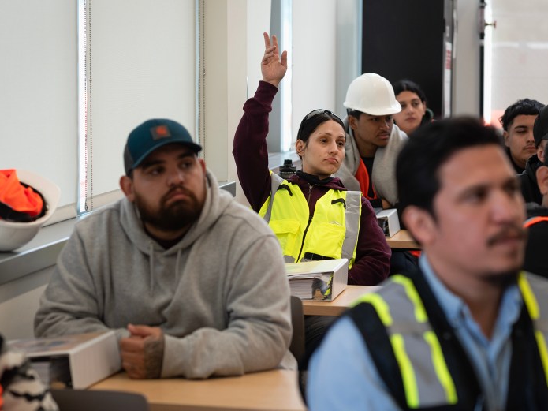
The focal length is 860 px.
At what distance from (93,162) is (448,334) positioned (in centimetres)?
247

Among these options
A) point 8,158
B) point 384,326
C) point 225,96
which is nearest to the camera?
point 384,326

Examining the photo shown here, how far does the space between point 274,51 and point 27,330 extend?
5.77 feet

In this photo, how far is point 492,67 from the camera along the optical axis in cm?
1020

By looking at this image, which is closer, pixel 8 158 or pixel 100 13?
pixel 8 158

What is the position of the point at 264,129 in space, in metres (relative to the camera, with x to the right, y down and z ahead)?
(-0.04, -0.34, 3.91)

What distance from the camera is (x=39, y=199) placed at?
110 inches

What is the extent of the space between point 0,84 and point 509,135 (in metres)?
3.13

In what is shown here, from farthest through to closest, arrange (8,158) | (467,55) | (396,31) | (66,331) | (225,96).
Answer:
(467,55) → (396,31) → (225,96) → (8,158) → (66,331)

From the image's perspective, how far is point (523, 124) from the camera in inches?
195

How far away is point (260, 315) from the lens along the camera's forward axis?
241cm

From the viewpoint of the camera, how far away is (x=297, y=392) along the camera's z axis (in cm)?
209

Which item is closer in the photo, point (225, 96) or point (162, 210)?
point (162, 210)

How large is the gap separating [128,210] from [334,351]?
50.4 inches

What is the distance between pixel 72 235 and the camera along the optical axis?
261 centimetres

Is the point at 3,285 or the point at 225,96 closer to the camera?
the point at 3,285

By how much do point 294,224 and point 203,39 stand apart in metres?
1.73

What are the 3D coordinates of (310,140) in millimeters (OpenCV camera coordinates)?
(170, -303, 4050)

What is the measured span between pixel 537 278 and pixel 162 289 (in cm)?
123

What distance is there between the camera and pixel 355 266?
3.73 metres

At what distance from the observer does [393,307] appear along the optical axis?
1509mm

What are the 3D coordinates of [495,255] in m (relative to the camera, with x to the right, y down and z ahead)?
(0.36, 0.08, 1.42)

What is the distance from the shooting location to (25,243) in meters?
2.71
